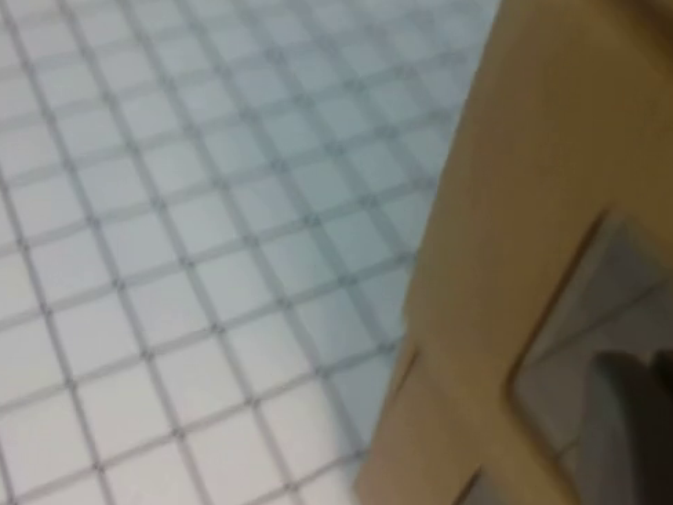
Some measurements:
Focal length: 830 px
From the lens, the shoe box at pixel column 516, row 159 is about 0.204 m away.
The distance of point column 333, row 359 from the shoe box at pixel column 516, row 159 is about 0.269 m.
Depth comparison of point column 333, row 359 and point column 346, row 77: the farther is point column 346, row 77.
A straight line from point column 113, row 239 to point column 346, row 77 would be 0.217 m long.
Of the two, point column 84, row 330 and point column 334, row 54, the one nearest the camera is point column 84, row 330.
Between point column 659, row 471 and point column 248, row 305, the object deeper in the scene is point column 248, row 305.
